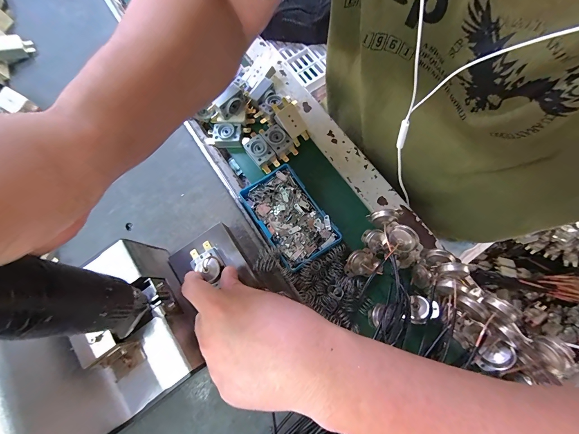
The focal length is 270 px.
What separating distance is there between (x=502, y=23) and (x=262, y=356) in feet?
0.856

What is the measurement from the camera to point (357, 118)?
0.381 metres

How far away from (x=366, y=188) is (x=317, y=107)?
5.33 inches

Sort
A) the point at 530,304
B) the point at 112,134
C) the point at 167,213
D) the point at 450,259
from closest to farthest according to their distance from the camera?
the point at 112,134
the point at 450,259
the point at 167,213
the point at 530,304

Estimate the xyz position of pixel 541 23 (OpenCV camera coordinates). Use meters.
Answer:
(0.147, -0.113, 0.159)

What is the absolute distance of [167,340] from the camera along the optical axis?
20.8cm

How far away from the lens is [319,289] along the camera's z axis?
0.298m

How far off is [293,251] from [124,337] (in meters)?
0.172

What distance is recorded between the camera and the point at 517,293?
734 millimetres

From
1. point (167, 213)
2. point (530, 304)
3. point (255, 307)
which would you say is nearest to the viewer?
point (255, 307)

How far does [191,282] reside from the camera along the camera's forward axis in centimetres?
22.4

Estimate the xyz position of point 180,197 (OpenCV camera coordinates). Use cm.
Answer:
(-12.9, -2.3, 32.3)

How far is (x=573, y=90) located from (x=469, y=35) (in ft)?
0.248

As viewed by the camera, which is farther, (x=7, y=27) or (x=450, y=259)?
(x=7, y=27)

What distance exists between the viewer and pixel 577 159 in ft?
0.615

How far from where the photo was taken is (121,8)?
0.467 meters

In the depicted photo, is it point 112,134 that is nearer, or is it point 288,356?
point 112,134

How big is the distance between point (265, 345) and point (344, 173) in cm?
23.8

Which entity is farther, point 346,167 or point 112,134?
point 346,167

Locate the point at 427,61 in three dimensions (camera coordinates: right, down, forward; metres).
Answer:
(0.124, -0.140, 0.245)

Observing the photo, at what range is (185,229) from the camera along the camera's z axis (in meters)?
0.314

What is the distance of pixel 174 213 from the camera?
1.045 ft

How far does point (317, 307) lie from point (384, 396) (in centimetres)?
14.1
